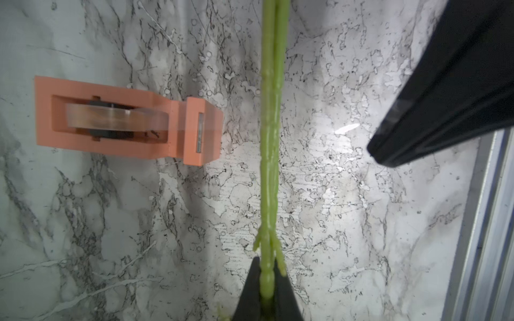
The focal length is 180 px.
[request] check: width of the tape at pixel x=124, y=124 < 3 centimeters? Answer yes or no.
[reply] Yes
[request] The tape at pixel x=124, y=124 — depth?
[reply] 11.7 centimeters
